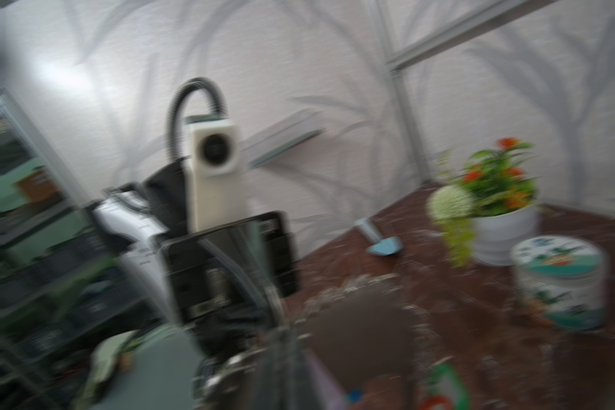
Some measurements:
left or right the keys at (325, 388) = right
